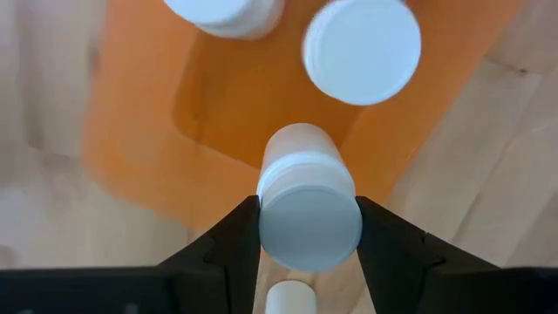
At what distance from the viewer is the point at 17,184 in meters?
0.24

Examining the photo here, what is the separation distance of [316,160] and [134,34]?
0.521 feet

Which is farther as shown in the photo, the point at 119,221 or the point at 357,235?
the point at 119,221

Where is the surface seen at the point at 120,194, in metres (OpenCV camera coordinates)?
(-0.132, 0.028, 0.230)

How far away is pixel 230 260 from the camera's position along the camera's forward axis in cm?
6.5

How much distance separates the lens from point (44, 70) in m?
0.20

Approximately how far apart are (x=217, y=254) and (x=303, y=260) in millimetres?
44

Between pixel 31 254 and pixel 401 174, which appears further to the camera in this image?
pixel 31 254

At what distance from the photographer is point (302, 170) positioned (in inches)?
4.00

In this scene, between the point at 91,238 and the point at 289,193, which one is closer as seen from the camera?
the point at 289,193

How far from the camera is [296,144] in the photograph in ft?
0.43

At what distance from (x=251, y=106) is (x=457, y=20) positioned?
14.2 cm

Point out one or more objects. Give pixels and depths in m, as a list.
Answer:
- basket (217, 114): 0.198 m

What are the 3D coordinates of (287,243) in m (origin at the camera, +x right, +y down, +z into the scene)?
(0.002, 0.029, 0.096)

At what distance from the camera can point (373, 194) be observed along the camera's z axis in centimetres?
21.1

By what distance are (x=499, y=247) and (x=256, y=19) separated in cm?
26.7

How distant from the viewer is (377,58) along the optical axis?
105mm

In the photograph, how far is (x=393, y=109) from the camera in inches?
7.64
